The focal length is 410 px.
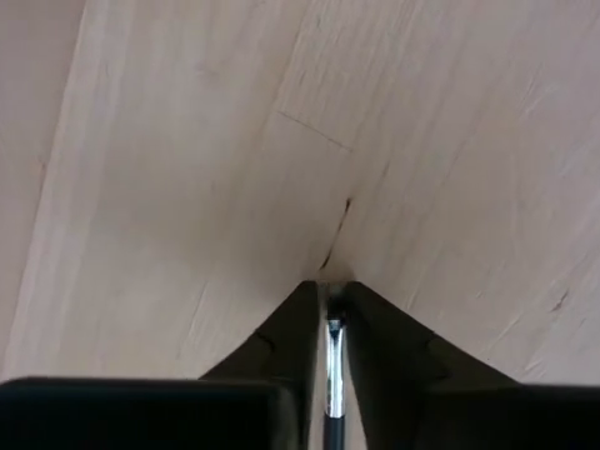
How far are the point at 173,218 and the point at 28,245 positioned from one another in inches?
1.43

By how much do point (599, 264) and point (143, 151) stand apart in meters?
0.11

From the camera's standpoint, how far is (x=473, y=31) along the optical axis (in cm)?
8.0

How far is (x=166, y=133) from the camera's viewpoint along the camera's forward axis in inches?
3.39

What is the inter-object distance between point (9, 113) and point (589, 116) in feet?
0.40

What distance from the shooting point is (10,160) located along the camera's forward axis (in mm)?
88

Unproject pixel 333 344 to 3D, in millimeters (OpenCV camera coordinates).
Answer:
(8, 30, 102)

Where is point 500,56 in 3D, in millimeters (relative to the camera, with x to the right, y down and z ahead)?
(40, -34, 82)

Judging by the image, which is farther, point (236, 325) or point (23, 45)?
point (236, 325)

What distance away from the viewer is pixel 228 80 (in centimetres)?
8.3

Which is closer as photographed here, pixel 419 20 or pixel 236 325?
pixel 419 20

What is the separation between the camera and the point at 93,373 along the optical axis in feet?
0.35

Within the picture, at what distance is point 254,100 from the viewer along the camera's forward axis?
0.08 meters

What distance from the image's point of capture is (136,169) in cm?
8.9

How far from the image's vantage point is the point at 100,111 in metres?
0.09

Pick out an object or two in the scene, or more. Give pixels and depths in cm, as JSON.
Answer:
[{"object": "paintbrush", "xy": [334, 364], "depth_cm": 10.4}]

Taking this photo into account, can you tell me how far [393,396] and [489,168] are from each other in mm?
53
